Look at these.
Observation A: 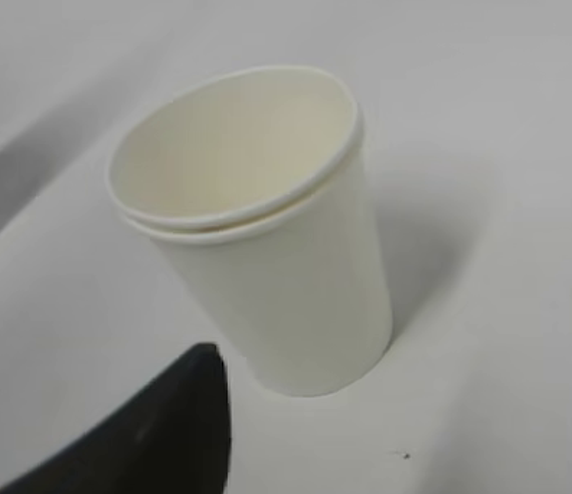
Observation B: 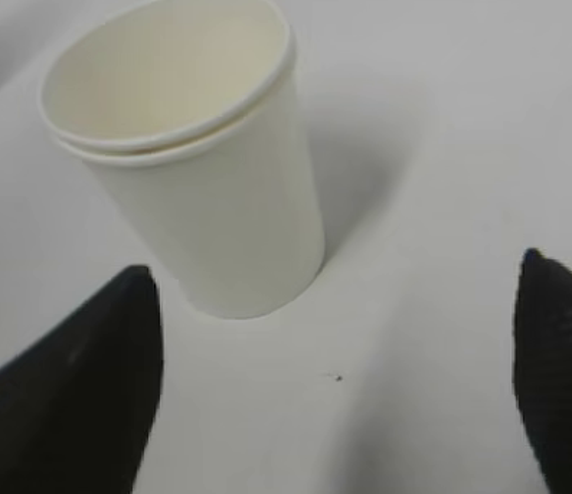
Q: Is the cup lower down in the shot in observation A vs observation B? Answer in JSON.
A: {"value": "yes"}
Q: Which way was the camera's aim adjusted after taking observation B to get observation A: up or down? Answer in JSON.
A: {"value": "up"}
